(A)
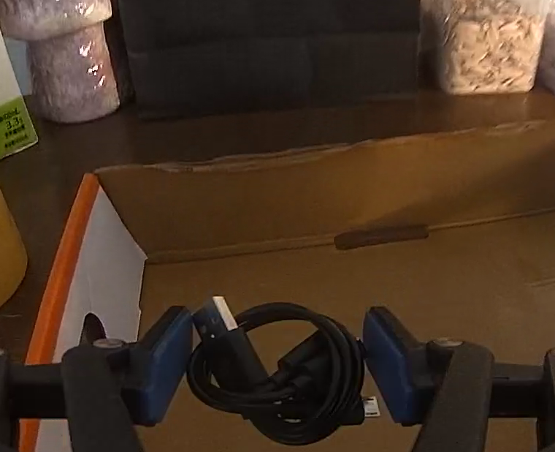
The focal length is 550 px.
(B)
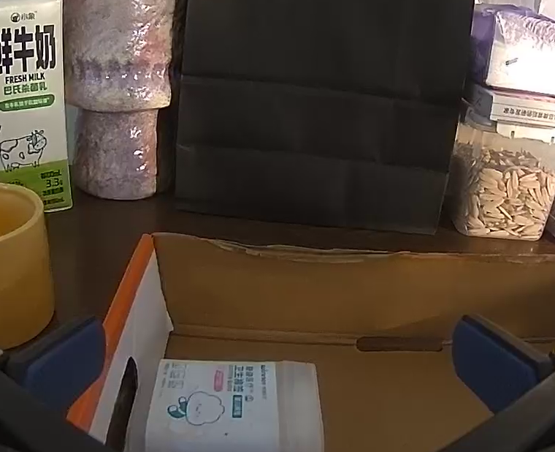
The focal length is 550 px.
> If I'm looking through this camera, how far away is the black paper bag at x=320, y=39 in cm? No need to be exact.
About 45 cm.
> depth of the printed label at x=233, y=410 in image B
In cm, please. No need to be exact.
About 23 cm.
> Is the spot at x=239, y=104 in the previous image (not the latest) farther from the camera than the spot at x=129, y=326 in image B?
Yep.
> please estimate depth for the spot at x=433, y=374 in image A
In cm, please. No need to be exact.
About 10 cm.
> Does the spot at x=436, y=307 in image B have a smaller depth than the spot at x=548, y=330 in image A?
Nope.
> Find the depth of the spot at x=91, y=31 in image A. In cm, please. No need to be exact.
About 44 cm.
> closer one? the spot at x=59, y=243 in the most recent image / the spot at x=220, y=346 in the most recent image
The spot at x=220, y=346 in the most recent image.
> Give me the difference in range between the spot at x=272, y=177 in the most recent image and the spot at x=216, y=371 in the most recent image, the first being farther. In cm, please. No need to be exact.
About 25 cm.
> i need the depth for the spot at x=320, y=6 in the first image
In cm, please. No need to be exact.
About 42 cm.
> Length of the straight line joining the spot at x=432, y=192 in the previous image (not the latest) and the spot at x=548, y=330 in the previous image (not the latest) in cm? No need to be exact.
About 11 cm.
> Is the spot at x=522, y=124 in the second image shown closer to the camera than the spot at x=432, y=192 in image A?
Nope.
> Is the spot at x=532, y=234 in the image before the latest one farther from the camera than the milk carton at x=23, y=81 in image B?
Nope.
